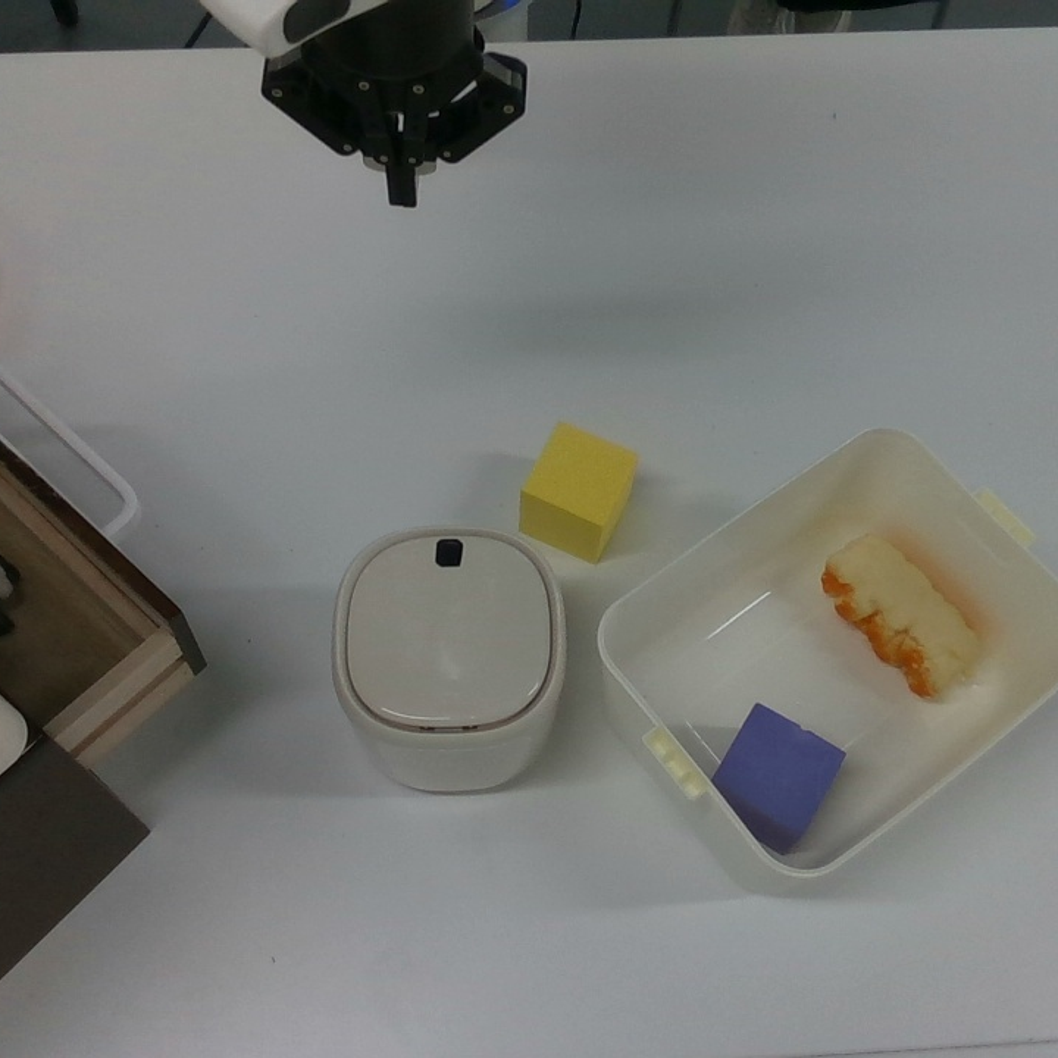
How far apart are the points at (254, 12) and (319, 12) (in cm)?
2.8
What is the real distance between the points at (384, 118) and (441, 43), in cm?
8.1
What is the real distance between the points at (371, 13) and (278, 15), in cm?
5.9
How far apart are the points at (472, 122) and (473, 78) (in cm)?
2.8
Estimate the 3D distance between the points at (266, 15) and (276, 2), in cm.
0.6
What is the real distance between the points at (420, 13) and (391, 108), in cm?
9.0
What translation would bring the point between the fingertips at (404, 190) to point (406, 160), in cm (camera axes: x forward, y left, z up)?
-4.2, -0.5, 0.4
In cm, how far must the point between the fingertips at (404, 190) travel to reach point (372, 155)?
4.7
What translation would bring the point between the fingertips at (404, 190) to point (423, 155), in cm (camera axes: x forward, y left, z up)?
-4.7, -1.5, 0.5
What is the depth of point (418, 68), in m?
0.569
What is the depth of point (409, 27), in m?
0.545
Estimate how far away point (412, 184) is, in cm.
68.1
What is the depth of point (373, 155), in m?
0.659
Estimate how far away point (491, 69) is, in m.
0.613
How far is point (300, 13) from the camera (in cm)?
49.5
